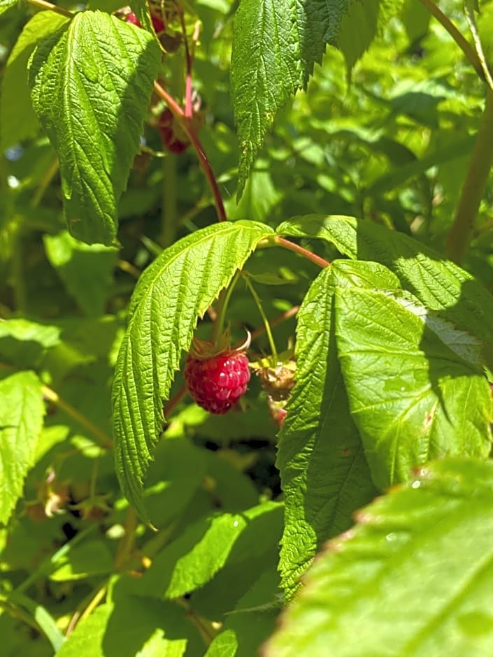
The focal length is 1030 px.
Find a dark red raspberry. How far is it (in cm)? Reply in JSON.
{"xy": [217, 380], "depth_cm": 27.0}
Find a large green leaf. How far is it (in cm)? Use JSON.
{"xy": [319, 441], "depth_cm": 22.2}
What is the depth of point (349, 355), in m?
0.214
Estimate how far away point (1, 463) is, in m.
0.303
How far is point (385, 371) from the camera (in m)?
0.212
